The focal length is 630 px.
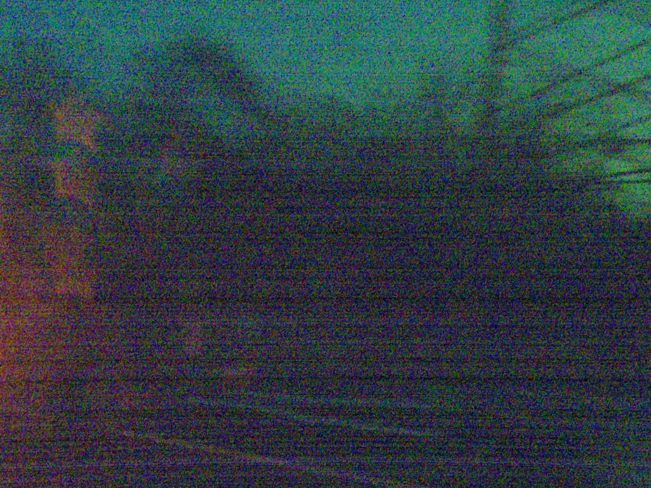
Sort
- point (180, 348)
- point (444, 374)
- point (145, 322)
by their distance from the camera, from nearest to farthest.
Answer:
point (444, 374)
point (180, 348)
point (145, 322)

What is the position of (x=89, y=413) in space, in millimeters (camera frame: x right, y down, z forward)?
(-9478, 6663, 25820)

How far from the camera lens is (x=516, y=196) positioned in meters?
25.5

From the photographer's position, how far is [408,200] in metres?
19.8

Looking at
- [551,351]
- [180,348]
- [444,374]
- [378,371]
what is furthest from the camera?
[180,348]

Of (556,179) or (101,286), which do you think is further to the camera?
(101,286)

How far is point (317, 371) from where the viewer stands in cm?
1233

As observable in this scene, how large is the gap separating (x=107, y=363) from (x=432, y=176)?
39.5 feet

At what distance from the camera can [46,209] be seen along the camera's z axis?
2829 centimetres

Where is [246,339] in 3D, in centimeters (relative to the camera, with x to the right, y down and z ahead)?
(-216, 255, 1740)

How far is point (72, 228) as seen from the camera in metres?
27.1

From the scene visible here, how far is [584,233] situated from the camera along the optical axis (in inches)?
980

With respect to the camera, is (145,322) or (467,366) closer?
(467,366)

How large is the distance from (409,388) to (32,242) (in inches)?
866

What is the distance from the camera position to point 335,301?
1869 centimetres

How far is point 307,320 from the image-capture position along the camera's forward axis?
699 inches

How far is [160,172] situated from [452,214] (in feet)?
37.4

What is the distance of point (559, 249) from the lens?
93.2ft

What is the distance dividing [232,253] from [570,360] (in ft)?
44.5

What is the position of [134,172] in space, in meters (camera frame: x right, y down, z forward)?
(-6.90, -2.50, 23.91)

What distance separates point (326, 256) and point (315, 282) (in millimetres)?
1340

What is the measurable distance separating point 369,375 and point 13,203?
81.1ft

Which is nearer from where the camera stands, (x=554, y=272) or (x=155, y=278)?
(x=155, y=278)
